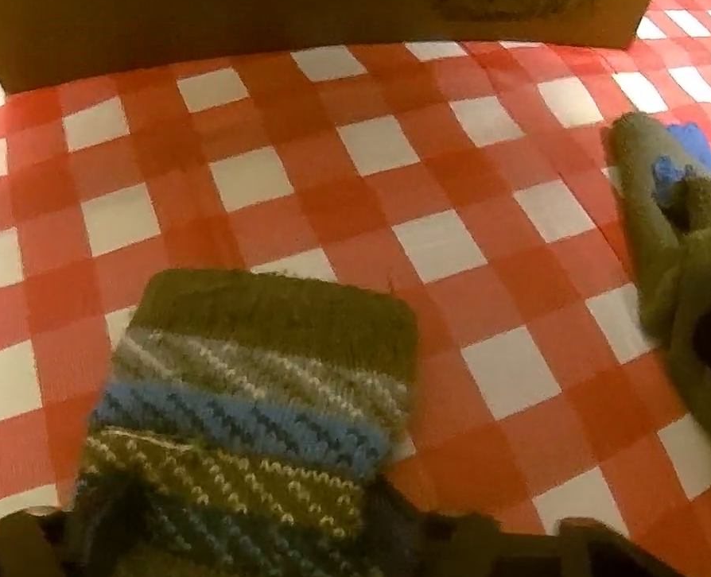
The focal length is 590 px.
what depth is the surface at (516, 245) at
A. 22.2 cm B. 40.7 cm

A. 22.2 cm

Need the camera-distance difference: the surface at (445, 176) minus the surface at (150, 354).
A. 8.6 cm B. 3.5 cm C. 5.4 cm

A. 8.6 cm

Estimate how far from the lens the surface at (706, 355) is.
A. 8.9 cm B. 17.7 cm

B. 17.7 cm

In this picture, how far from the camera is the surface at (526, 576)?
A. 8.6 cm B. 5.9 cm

A. 8.6 cm

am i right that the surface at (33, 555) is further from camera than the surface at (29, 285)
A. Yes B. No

B. No

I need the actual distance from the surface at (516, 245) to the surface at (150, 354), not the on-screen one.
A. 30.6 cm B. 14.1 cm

B. 14.1 cm

